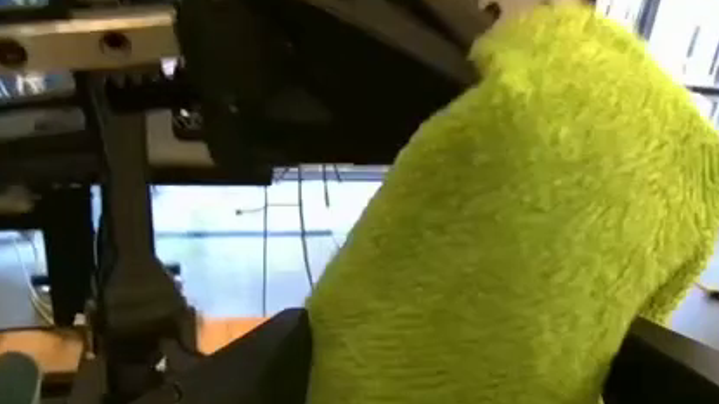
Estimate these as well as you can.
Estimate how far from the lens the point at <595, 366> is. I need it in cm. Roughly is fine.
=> 9 cm
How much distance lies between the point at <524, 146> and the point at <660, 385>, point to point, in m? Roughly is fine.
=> 0.04 m
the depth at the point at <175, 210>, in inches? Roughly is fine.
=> 125 in
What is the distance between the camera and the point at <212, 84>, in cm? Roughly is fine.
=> 13 cm
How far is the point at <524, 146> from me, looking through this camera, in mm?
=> 81 mm
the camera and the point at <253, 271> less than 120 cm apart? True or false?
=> False
